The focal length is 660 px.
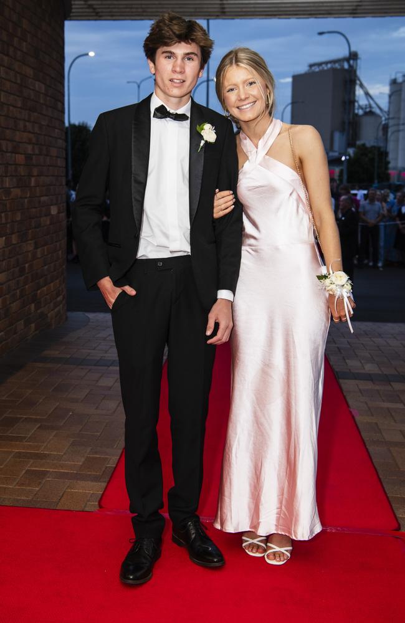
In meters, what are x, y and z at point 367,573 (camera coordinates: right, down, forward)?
(0.68, 1.08, 2.75)

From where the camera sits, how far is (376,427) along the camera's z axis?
458 centimetres

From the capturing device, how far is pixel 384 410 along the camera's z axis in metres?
4.97

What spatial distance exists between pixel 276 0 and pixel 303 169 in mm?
6525

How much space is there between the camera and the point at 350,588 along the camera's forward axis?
104 inches

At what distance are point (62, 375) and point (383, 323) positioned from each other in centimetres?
450

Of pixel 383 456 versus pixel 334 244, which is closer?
pixel 334 244

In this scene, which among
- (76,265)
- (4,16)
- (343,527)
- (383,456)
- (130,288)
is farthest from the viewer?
(76,265)

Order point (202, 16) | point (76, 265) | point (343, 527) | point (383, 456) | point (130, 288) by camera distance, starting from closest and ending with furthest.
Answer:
point (130, 288) < point (343, 527) < point (383, 456) < point (202, 16) < point (76, 265)

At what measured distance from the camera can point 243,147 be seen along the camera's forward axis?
292 cm

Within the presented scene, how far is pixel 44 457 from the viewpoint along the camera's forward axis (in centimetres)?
400

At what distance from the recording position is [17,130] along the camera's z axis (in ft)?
20.8

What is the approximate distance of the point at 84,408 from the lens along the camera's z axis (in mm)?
4910

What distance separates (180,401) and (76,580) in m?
0.82

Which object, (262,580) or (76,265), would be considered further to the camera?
(76,265)

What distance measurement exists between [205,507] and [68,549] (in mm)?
736

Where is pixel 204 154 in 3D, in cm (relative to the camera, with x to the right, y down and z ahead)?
(1, -63, 266)

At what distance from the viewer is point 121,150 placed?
261 cm

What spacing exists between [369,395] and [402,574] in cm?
267

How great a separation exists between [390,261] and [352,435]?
12228 millimetres

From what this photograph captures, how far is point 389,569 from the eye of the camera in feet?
9.09

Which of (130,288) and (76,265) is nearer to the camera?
(130,288)

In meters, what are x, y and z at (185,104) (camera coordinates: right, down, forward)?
(-0.07, -0.85, 2.72)
